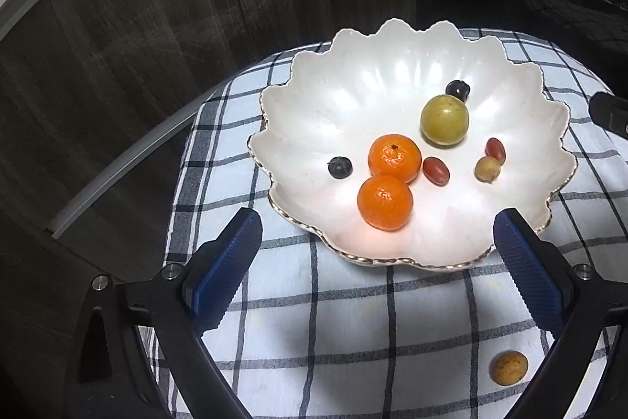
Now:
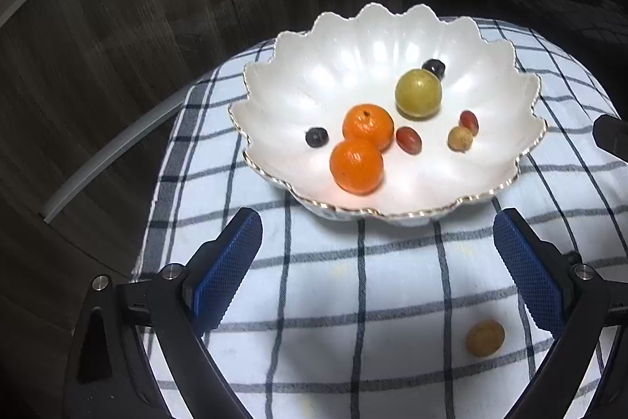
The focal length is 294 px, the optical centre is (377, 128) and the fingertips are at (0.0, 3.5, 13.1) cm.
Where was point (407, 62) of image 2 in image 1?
[430, 83]
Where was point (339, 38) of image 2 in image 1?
[359, 57]
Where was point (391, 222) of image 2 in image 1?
[427, 271]
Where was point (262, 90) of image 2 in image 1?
[281, 118]
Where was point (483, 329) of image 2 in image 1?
[508, 361]
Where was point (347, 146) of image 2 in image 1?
[376, 184]
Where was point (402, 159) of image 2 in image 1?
[429, 191]
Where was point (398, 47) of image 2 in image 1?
[421, 66]
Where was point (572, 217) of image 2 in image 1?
[593, 246]
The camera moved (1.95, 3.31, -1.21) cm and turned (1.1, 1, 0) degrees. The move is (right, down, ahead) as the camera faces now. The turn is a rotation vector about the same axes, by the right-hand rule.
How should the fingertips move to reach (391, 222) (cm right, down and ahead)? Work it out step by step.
In image 1: (427, 271)
Lens distortion: too large to triangulate
Estimated depth ~ 17.3 cm
Right of the camera ~ 0.8 cm
Down from the camera ~ 5.7 cm
Offset = (right, down, depth) - fingertips = (0.8, 5.7, 17.3) - (0.0, 3.5, 13.1) = (0.8, 2.2, 4.2) cm
Between the fingers? no
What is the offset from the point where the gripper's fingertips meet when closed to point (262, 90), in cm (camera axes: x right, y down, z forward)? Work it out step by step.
In image 1: (281, 118)
Lens distortion: small
Corrected for the turn = (281, 118) rotated by (-1.1, -1, 0) degrees = (275, 124)
Parallax in y = 124 - 90 = 34 px
Pixels from centre = 124 - 128 = -4 px
Depth = (focal length * move down - pixels from centre * move ahead) / parallax = (294 * 3.31 - (-4) * (-1.21)) / 34 = (973.14 - 4.84) / 34 = 968.3 / 34 = 28.5 cm
Right of the camera ~ -11.8 cm
Down from the camera ~ -3.9 cm
Offset = (right, down, depth) - fingertips = (-11.8, -3.9, 28.5) - (0.0, 3.5, 13.1) = (-11.8, -7.4, 15.4) cm
Between the fingers? no
